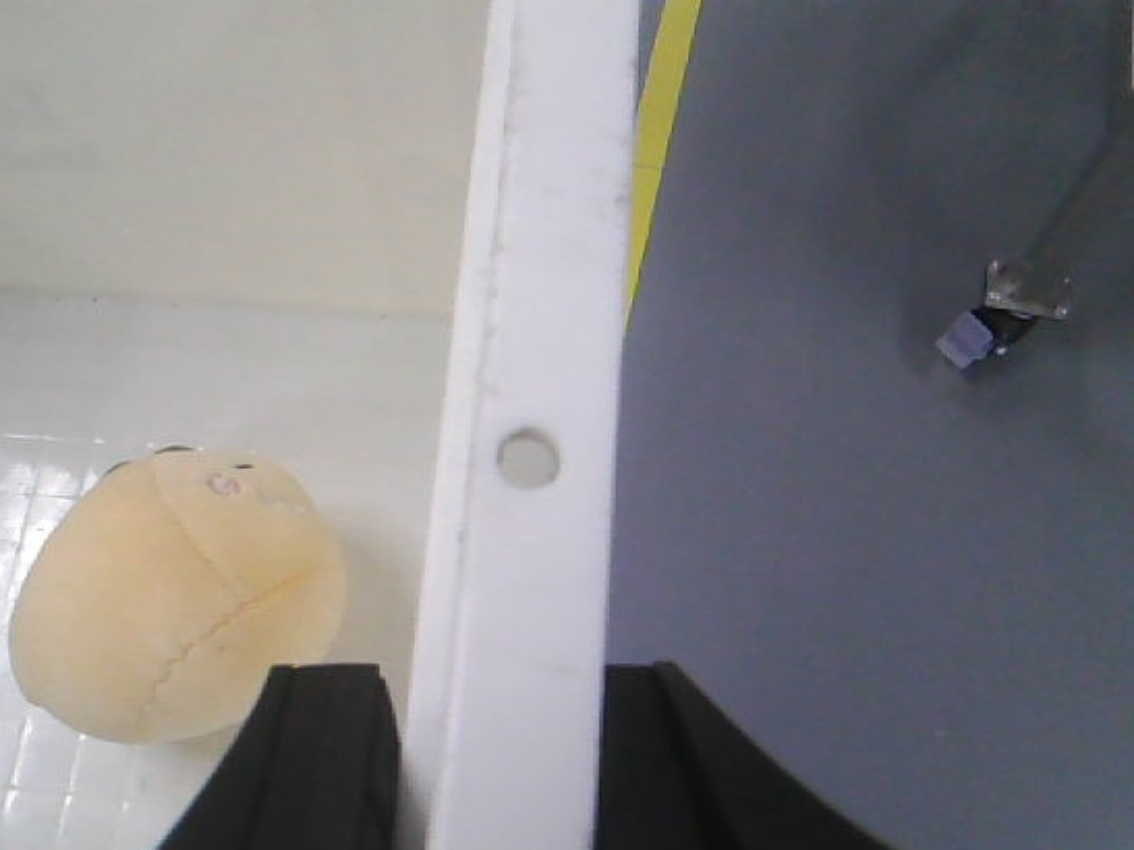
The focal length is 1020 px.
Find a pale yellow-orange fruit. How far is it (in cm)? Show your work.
Position in the image: (191, 575)
Edge pixels: (33, 702), (307, 497)
Size in pixels = √((307 − 33)² + (702 − 497)²) = 342 px
True size ≈ 8.7 cm
Distance = focal length × true size / size in pixels = 1020 × 8.7 / 342 = 25.9 cm
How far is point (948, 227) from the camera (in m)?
1.37
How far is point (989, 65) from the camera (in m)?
1.53
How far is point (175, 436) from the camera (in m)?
0.34
